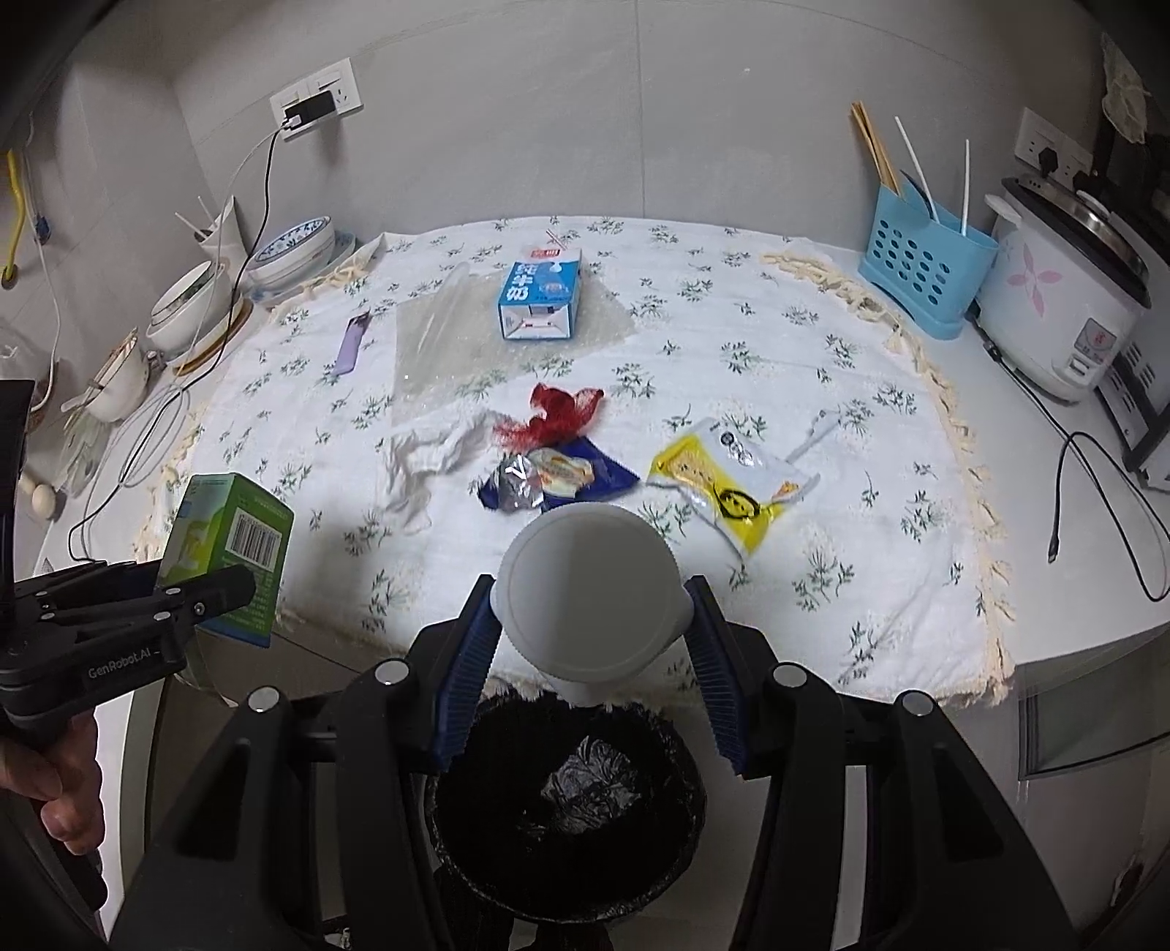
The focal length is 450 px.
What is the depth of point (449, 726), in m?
0.067
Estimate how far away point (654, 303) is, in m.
0.427
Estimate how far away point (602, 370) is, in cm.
37.3
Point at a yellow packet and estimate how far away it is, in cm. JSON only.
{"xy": [732, 487], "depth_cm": 29.2}
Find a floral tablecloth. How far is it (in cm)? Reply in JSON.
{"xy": [805, 352], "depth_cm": 37.3}
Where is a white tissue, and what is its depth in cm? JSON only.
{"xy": [432, 458], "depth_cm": 30.2}
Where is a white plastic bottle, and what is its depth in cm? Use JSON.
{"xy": [593, 593], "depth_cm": 8.7}
